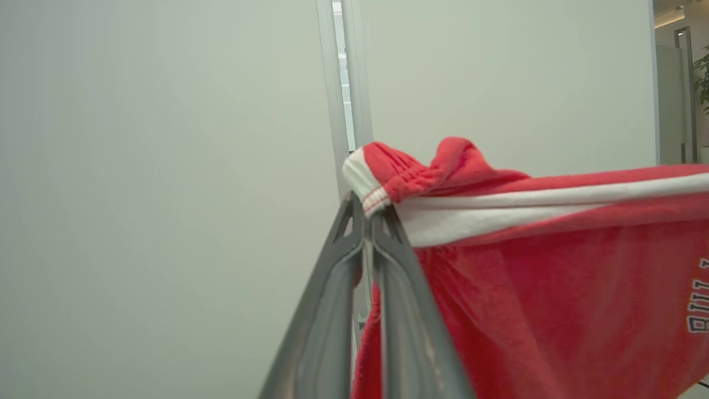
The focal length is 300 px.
What distance separates point [87, 105] from the camera? Tell me briefly.
Depth: 462mm.

Could you estimate how far point [345, 129] is from the camera? Tell me briefly.
Approximately 607mm.

Can you tell how far point [617, 61] is from the camera? Tell me briefly.
Around 837mm.

